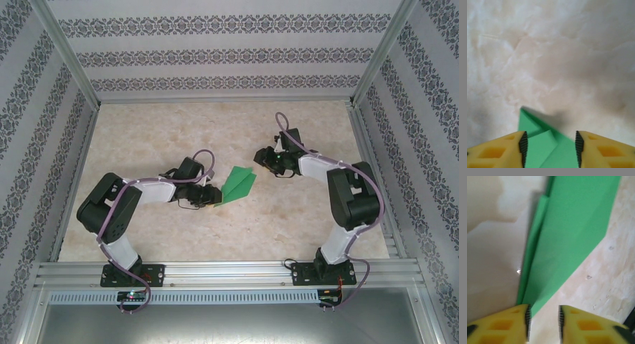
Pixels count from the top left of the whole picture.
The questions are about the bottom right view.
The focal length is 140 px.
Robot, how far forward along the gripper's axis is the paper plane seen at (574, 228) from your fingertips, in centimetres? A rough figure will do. 4 centimetres.
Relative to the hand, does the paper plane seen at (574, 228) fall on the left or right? Right.
